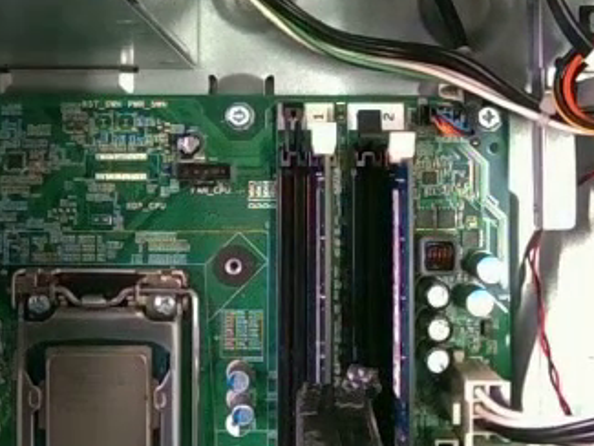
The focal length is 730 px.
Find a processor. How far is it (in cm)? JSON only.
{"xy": [103, 401], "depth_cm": 20.2}
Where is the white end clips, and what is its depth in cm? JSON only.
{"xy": [324, 138], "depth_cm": 19.2}
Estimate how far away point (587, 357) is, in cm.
22.3
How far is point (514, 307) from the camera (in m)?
0.219
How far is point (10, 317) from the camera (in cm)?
20.8
